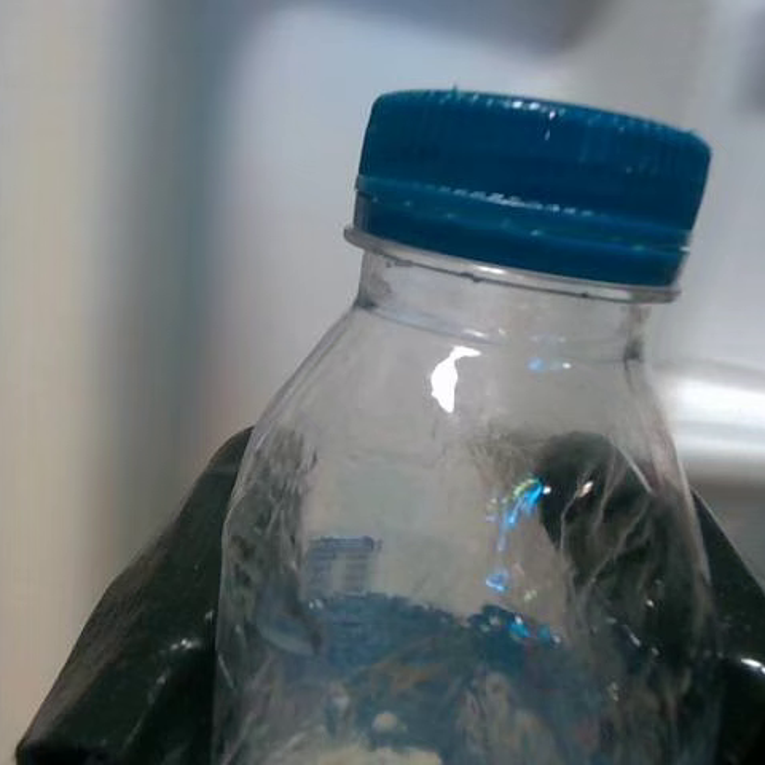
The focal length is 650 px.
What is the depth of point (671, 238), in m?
0.06
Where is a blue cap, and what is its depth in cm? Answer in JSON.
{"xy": [515, 182], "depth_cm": 5.8}
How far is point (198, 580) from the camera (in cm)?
6.4
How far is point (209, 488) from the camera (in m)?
0.07
